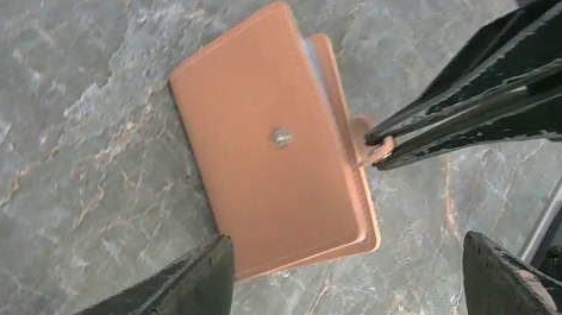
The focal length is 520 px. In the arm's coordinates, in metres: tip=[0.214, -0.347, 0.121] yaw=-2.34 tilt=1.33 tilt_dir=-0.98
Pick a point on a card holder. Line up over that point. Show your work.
Card holder: at (283, 156)
Where the gripper would land: (182, 293)
Offset right in the image ≈ 0.014 m
Offset up in the image ≈ 0.052 m
Image right, in the arm's axes = (cos(yaw), sin(yaw)) = (cos(-2.34), sin(-2.34)) = (-0.696, -0.718)
Image up, in the arm's axes = (-sin(yaw), cos(yaw)) = (0.718, -0.696)
Move = offset right · image right + offset up · image up = 0.014 · (-0.696, -0.718) + 0.052 · (0.718, -0.696) = (0.028, -0.046) m
Goal = tip + move = (0.214, -0.347) + (0.028, -0.046) = (0.242, -0.393) m
Length of the move = √(0.028² + (-0.046)²) = 0.054 m
Already lined up (within 0.02 m)? 0.054 ≥ 0.02, so no
